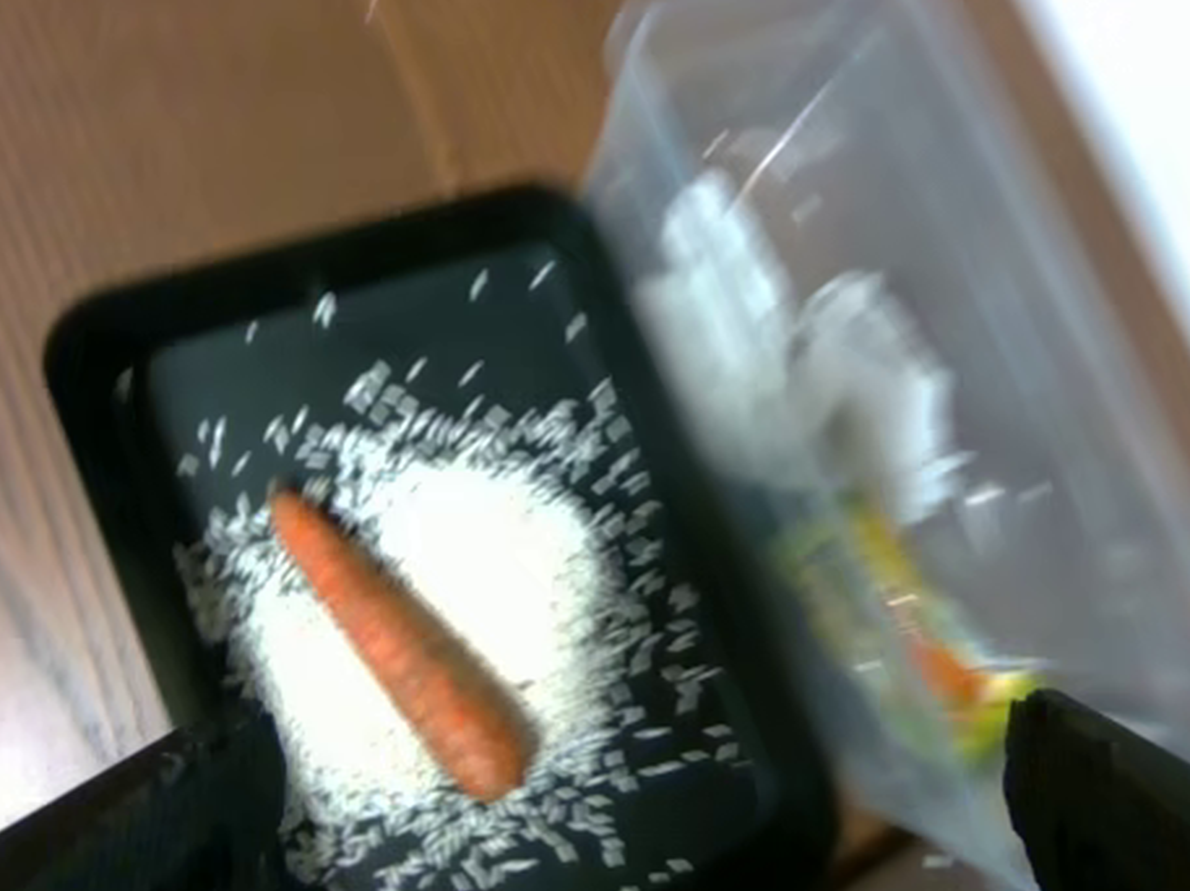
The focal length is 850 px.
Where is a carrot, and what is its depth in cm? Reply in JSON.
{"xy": [449, 696], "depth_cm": 28.0}
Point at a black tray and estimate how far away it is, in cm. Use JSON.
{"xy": [165, 360], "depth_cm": 29.6}
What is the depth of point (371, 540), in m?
0.305
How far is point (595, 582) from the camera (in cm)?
32.7
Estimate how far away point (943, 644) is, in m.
0.355
